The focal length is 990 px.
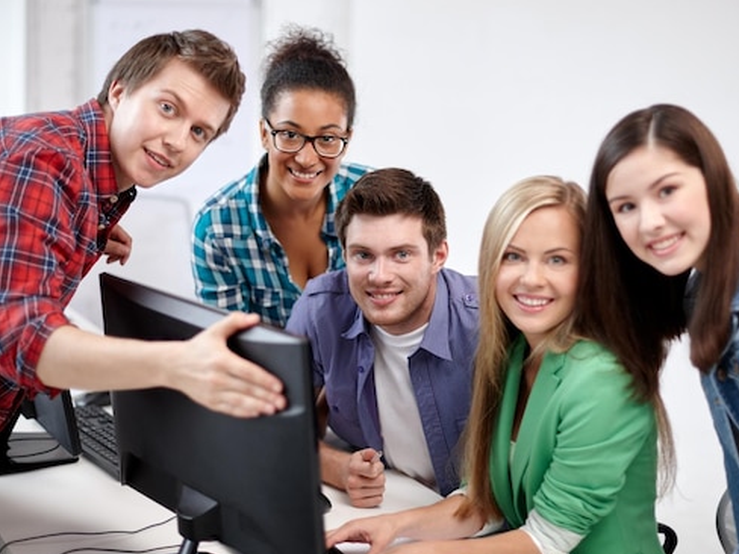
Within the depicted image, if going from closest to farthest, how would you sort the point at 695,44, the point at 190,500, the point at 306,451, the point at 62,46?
1. the point at 306,451
2. the point at 190,500
3. the point at 695,44
4. the point at 62,46

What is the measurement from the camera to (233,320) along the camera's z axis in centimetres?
110

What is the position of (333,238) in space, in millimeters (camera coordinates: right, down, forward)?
(-84, -91, 2346)

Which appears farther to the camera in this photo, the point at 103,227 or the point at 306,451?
the point at 103,227

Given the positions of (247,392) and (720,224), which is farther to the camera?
(720,224)

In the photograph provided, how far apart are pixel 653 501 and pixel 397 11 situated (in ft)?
7.26

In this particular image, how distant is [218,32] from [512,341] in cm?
235

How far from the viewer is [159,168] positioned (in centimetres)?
151

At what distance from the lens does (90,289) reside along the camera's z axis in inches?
143

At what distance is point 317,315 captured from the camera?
195 centimetres

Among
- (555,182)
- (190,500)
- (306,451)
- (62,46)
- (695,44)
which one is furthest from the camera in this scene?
(62,46)

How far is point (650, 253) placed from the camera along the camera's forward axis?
1.37 metres

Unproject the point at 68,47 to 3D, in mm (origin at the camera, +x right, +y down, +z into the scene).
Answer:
(-1108, -846, 3686)

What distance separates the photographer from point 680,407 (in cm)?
309

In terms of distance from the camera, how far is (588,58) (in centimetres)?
312

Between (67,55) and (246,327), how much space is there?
2.89 meters

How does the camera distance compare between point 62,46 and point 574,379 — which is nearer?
point 574,379

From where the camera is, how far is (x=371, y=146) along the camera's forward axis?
3429mm

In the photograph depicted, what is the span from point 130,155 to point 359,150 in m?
2.01

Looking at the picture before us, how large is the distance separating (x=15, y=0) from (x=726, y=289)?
2820 millimetres

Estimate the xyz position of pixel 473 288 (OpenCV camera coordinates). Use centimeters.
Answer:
(21, 2, 201)

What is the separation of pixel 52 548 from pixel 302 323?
2.13 feet

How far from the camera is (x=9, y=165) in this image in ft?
4.14
